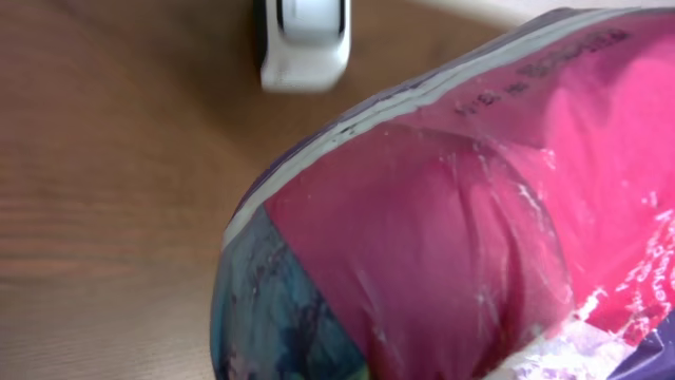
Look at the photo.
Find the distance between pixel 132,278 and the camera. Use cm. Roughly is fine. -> Approx. 31 cm
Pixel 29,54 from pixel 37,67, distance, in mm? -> Approx. 11 mm
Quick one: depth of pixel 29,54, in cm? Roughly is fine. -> Approx. 29 cm
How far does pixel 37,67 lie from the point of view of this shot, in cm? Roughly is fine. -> Approx. 29 cm
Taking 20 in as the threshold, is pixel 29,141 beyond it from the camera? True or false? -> False
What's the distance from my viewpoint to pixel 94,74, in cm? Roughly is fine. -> Approx. 31 cm
